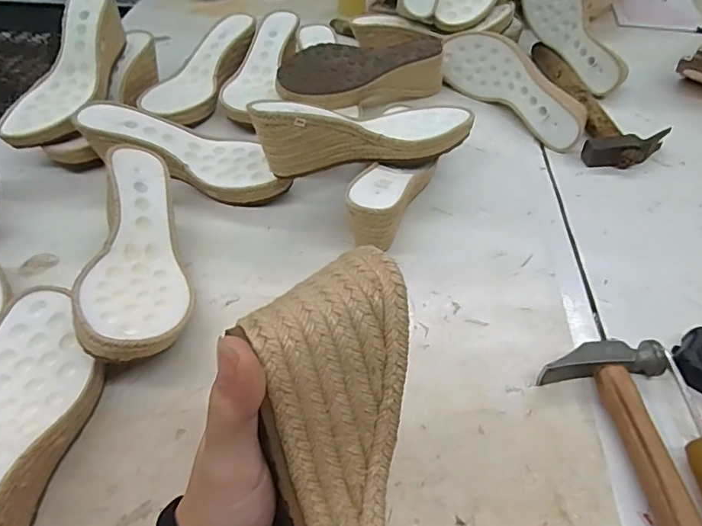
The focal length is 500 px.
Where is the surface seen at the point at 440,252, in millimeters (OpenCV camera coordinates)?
(84, -10, 467)

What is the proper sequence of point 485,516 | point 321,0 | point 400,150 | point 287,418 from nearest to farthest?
point 287,418 → point 485,516 → point 400,150 → point 321,0

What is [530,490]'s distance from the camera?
0.318 m

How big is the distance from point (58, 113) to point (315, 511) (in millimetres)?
508

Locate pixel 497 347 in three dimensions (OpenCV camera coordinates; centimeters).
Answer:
(11.7, 6.8, 39.8)

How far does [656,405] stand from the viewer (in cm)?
36.1

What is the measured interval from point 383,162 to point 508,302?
18.8 cm

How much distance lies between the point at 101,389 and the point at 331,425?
0.769 feet

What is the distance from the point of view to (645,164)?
575 millimetres

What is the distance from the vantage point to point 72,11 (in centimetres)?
57.6

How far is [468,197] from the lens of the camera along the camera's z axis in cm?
52.9

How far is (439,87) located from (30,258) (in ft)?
1.699

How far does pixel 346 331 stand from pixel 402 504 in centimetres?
17.8

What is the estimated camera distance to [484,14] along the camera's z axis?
0.677 m

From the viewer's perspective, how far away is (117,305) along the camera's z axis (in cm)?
36.5

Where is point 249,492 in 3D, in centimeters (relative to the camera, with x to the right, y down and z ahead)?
(-3.8, 8.5, 18.6)

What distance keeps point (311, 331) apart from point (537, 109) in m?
0.518

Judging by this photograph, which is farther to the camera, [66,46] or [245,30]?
[245,30]

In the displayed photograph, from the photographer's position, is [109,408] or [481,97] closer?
[109,408]

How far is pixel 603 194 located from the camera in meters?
0.535

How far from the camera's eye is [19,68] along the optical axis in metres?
0.809

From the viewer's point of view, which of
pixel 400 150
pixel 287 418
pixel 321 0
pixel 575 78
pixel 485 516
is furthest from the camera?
pixel 321 0

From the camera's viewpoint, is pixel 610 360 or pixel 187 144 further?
pixel 187 144
